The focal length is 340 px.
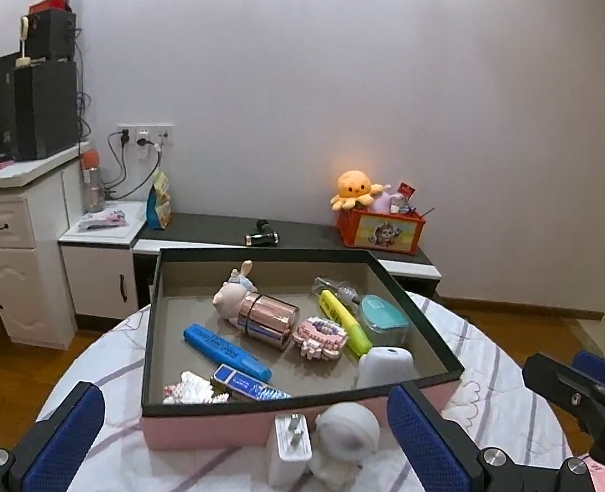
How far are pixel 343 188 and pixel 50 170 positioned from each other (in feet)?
3.597

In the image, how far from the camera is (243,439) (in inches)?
8.95

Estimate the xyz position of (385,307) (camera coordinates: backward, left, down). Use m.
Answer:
(-0.383, -0.097, 0.068)

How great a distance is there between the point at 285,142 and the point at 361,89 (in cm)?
39.4

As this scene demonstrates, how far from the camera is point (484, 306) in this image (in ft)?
6.150

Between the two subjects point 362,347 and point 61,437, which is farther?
point 362,347

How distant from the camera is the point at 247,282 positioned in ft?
1.289

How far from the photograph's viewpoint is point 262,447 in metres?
0.237

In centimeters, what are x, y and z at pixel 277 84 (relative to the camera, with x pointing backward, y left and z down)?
(-126.0, 7.8, -64.2)

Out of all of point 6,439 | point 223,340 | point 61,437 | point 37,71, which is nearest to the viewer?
point 61,437

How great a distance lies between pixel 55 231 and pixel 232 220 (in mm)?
716

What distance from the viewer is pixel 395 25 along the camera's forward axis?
119.9cm

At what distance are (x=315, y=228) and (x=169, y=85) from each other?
846 mm

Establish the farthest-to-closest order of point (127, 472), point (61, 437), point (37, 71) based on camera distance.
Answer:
point (37, 71)
point (127, 472)
point (61, 437)

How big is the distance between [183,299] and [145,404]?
20.2 cm

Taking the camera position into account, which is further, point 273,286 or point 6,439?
point 6,439

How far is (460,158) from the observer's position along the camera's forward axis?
1478 millimetres

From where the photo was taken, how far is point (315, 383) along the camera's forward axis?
307 mm

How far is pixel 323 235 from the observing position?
1.425 meters

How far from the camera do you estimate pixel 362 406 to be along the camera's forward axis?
22.4cm

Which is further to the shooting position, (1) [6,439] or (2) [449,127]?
(2) [449,127]

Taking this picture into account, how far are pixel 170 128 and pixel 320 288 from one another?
44.62 inches

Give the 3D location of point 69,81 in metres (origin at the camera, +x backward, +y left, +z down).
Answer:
(-0.993, 0.852, -0.678)
